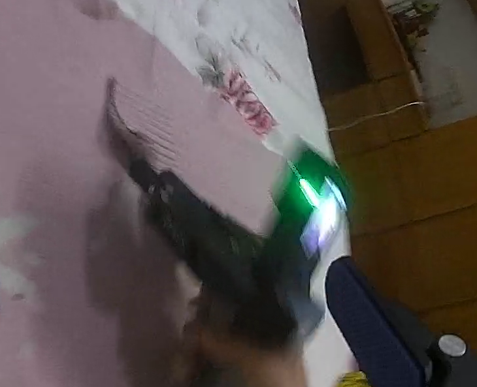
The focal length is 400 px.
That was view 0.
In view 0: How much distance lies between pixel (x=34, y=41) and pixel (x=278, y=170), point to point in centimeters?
Roughly 39.1 centimeters
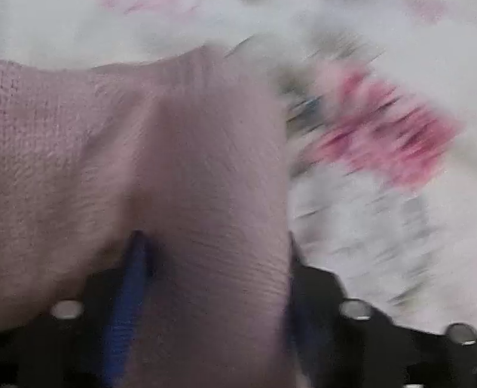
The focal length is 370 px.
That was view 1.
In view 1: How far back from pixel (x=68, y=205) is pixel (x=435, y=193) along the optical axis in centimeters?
Roughly 13.3 centimeters
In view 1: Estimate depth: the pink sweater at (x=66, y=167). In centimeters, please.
Roughly 11.9 centimeters
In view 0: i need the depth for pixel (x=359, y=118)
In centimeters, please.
Roughly 184.2 centimeters
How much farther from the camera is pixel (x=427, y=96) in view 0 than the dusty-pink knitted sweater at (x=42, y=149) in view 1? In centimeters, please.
212.3 centimeters
